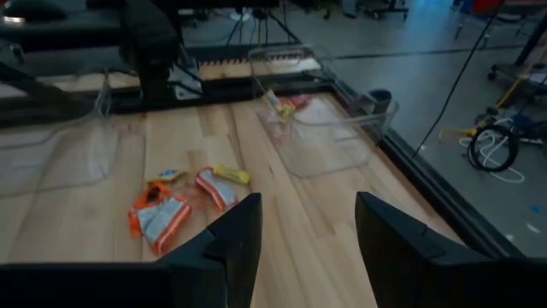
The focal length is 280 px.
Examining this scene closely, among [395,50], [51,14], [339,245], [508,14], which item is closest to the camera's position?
[339,245]

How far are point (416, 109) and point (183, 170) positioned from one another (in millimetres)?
2360

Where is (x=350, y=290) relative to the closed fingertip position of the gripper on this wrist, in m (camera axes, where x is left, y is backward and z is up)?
(-0.072, -0.193, -0.129)

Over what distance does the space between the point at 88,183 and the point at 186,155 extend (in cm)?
14.0

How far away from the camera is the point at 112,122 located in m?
0.498

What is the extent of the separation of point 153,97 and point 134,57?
0.285ft

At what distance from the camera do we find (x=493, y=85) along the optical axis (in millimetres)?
2725

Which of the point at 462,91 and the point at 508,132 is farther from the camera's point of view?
the point at 462,91

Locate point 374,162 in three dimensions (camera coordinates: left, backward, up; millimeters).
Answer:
(-166, -464, -11)

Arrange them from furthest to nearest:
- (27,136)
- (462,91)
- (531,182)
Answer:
(462,91) > (531,182) > (27,136)

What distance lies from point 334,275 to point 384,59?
325.9 cm

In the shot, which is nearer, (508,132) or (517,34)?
(508,132)

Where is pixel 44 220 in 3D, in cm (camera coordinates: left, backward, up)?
(28.7, -34.0, -8.0)

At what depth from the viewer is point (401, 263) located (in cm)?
6.9

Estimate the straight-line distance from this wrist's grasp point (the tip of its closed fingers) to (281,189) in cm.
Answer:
29.7

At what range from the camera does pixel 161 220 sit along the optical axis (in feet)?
1.068

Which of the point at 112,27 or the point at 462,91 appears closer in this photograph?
the point at 112,27

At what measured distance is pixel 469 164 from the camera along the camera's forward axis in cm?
180.7

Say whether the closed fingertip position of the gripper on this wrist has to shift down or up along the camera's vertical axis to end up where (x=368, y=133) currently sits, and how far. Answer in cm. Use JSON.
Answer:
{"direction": "up", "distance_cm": 5.2}

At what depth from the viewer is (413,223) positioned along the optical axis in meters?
0.075

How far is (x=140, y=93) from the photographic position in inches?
21.22

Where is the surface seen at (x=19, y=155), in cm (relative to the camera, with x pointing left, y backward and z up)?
(38.8, -41.6, 0.1)

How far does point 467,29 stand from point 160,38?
5.043 meters

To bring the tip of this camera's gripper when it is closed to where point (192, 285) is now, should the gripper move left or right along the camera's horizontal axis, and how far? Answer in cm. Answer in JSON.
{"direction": "left", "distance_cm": 2.4}

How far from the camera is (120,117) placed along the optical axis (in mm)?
511

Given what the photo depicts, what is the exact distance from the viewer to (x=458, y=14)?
4633mm

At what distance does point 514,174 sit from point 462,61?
1.973m
